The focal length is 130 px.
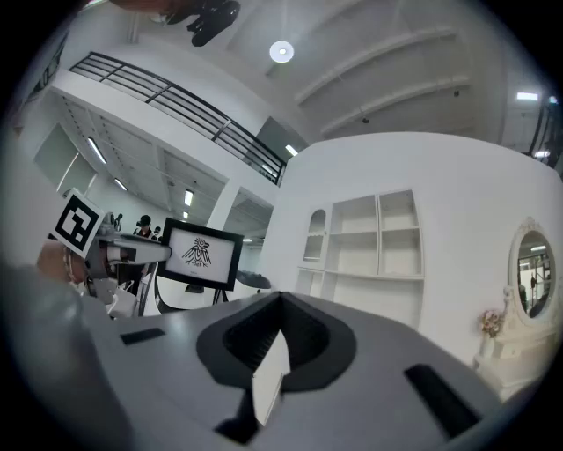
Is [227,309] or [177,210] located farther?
[177,210]

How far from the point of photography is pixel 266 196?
2550 millimetres

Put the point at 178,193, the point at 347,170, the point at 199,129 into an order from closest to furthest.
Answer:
1. the point at 347,170
2. the point at 199,129
3. the point at 178,193

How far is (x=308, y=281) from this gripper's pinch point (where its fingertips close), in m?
1.28

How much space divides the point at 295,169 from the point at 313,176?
75.5cm

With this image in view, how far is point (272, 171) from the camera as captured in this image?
306.5cm

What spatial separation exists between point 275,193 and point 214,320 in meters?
2.79

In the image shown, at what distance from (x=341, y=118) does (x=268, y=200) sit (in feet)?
14.11

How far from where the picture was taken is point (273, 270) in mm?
1827

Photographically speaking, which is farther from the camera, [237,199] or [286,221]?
[237,199]

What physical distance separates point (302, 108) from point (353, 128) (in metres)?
1.99

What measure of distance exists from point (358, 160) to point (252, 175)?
1.80m

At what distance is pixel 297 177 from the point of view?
8.028 ft

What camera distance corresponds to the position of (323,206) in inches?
50.76

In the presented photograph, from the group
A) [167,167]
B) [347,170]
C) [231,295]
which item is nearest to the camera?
[231,295]

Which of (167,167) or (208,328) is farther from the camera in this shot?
(167,167)

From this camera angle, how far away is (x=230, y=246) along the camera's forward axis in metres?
0.25

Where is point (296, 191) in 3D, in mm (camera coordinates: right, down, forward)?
(243, -579, 2253)

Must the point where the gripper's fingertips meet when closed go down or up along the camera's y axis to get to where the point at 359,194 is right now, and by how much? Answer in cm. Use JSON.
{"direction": "up", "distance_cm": 39.0}

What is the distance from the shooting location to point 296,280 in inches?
45.38

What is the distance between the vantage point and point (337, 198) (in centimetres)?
153.0

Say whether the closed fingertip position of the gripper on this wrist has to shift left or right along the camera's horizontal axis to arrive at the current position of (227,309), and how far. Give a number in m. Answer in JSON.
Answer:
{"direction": "left", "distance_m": 0.029}

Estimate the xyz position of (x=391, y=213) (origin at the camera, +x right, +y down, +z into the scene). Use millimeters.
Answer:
(964, -100, 975)

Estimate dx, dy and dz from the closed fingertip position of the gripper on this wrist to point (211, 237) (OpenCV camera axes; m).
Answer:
(-0.129, -0.029, 0.127)

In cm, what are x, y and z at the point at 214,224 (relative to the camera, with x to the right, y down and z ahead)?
(-99.9, -1.0, 179.6)

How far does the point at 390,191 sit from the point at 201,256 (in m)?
1.22

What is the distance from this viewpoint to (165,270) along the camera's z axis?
194 millimetres
